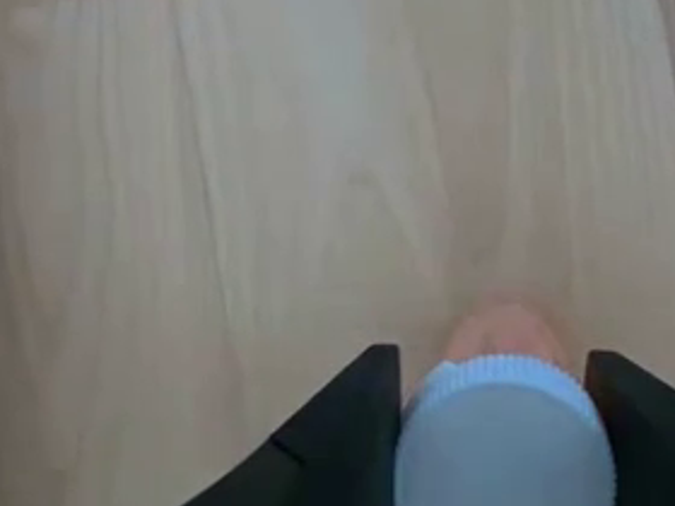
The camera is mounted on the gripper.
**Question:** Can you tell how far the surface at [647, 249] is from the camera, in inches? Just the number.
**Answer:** 5.8

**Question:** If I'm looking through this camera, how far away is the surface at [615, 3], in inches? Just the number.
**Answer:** 5.8

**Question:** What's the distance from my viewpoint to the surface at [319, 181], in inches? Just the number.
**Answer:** 6.2

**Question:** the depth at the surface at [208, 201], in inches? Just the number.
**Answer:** 6.3

